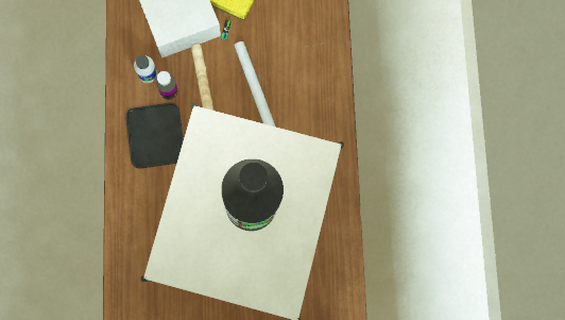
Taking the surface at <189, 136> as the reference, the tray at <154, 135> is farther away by 0.6 meters.
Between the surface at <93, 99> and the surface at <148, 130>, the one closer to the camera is the surface at <148, 130>.
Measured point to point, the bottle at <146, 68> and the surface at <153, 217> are 0.3 meters apart.
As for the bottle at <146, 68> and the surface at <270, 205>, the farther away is the bottle at <146, 68>.
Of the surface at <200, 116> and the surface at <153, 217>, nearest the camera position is the surface at <200, 116>.
